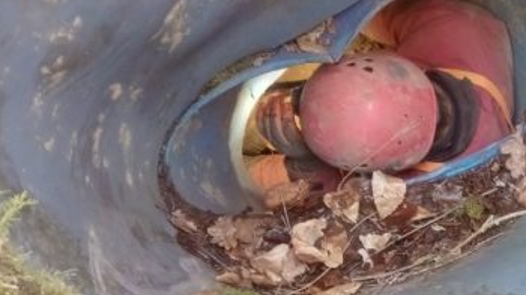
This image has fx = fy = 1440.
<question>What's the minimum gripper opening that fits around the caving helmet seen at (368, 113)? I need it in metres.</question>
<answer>0.24</answer>
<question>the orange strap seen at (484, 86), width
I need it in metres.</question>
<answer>0.02</answer>
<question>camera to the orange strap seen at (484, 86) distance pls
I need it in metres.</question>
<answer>2.69</answer>
